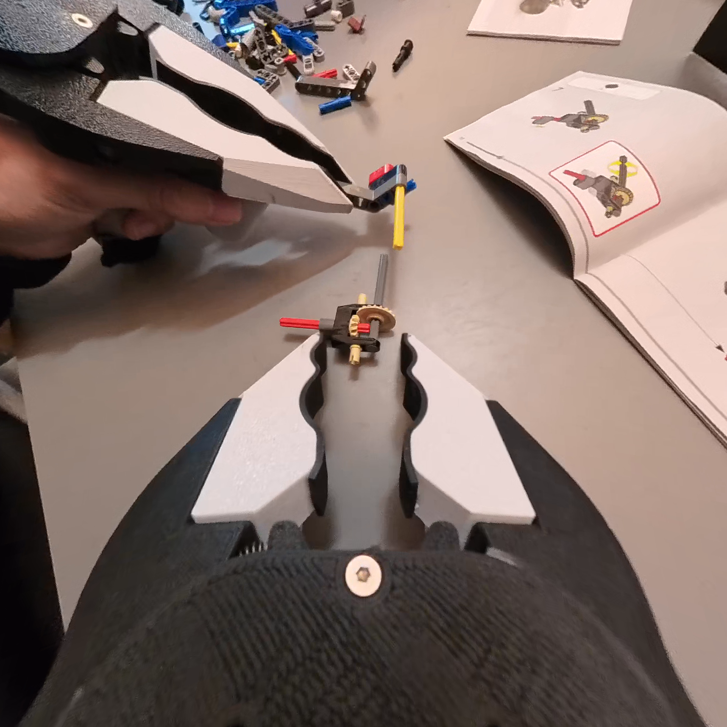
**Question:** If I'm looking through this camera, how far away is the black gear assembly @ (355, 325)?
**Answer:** 14.8 cm

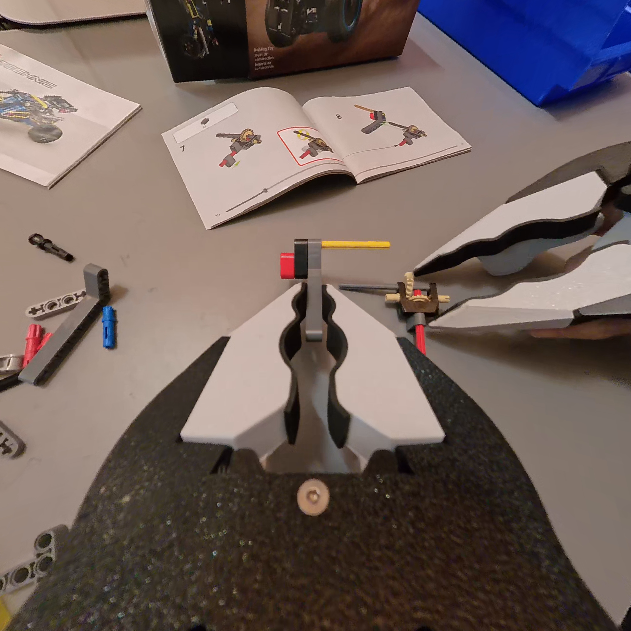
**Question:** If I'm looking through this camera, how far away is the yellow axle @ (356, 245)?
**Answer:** 15.4 cm

